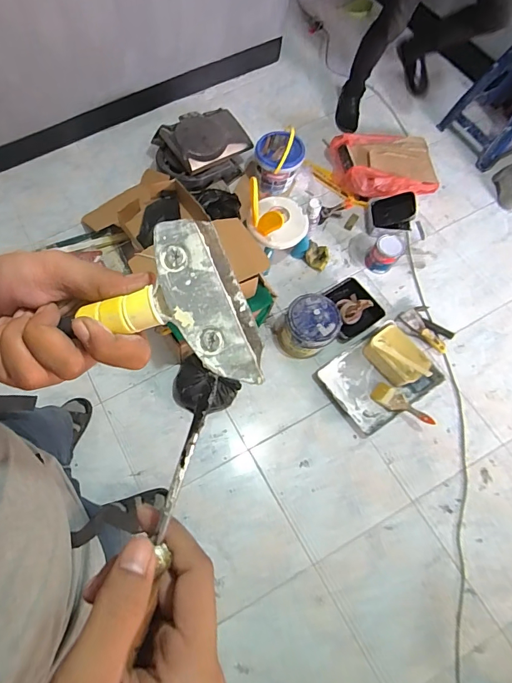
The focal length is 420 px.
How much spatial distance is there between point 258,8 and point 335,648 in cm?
273.0

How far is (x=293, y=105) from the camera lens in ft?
7.78

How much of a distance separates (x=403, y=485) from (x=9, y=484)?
1535 mm

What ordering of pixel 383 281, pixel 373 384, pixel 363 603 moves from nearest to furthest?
pixel 363 603 < pixel 373 384 < pixel 383 281

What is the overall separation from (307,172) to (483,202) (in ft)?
2.77

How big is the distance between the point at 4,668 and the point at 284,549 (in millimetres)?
1327

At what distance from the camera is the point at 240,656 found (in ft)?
4.55

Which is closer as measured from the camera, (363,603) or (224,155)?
(363,603)

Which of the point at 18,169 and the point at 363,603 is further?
the point at 18,169

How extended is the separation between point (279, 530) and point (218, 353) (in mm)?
1448

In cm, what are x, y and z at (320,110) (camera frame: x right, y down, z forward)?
(31.8, -130.1, 233.8)

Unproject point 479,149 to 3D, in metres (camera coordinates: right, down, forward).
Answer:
(1.079, -0.996, 2.315)

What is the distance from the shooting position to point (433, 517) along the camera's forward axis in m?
1.64

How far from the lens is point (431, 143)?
2.40 m

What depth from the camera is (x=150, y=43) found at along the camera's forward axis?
1840mm

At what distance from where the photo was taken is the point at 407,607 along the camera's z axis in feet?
5.06

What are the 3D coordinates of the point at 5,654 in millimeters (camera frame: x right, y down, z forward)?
(-192, 234, 297)

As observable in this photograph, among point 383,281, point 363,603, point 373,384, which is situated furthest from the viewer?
point 383,281

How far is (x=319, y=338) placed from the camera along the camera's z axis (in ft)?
5.12

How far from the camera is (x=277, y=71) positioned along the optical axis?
2.43m

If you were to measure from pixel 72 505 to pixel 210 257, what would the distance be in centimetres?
43.1

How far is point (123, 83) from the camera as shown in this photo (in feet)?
6.25

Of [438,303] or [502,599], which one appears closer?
[502,599]
